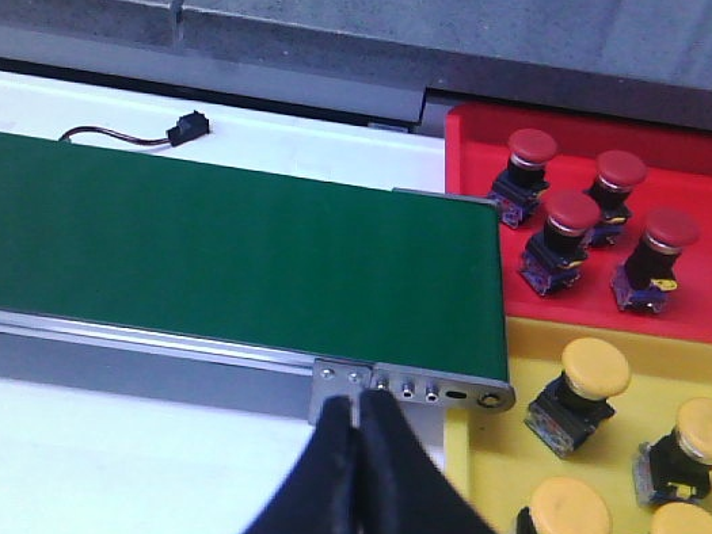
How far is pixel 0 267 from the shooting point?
15.44 inches

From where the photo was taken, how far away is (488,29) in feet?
1.969

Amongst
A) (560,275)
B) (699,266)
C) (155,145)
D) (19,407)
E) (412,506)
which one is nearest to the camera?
(412,506)

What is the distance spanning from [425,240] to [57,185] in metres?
0.246

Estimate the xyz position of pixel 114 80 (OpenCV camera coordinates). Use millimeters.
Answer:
(-234, -180, 648)

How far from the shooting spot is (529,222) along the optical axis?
565 mm

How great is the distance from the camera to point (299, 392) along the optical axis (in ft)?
1.435

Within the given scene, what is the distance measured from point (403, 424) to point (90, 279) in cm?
33.5

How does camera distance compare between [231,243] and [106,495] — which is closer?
[106,495]

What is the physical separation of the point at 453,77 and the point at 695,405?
13.37 inches

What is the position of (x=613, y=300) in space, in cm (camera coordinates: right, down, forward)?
(19.8, 2.5, 51.6)

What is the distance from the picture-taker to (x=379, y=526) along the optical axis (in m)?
0.079

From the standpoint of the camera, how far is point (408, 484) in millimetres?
82

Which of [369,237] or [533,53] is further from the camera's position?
[533,53]

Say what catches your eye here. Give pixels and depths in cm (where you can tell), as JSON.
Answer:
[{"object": "green conveyor belt", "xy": [195, 244], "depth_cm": 42.0}, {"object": "cable", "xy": [190, 125]}]

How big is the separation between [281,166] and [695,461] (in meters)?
0.387

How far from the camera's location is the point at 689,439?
359 millimetres

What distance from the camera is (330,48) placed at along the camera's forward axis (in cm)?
58.1
